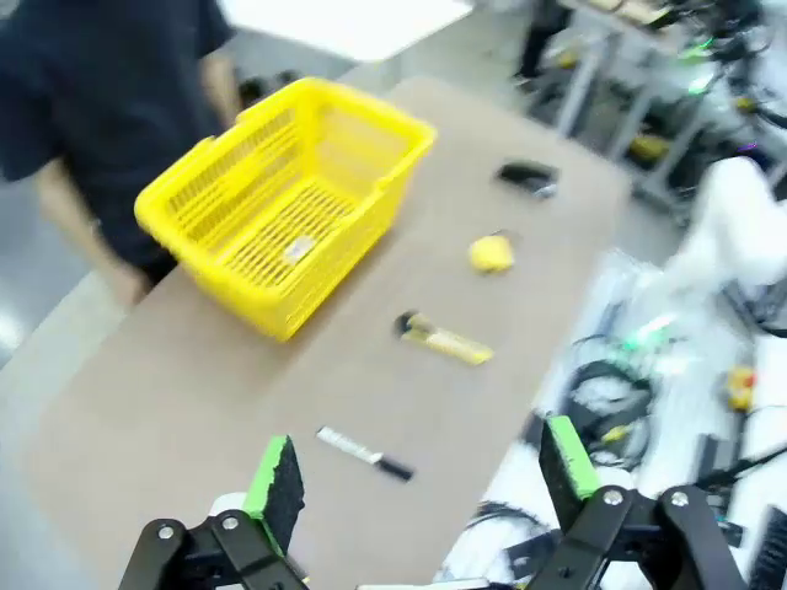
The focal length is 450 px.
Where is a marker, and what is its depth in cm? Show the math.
Position in the image: (365, 454)
Edge pixels: (317, 430), (412, 477)
Apparent span = √((412 − 317)² + (477 − 430)²) = 106 px
Actual span ≈ 14.0 cm
Distance from the camera = focal length × actual span / apparent span = 450 × 14.0 / 106 = 59.4 cm
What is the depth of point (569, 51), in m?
2.157
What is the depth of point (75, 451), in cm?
50.8
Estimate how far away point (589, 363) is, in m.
0.814
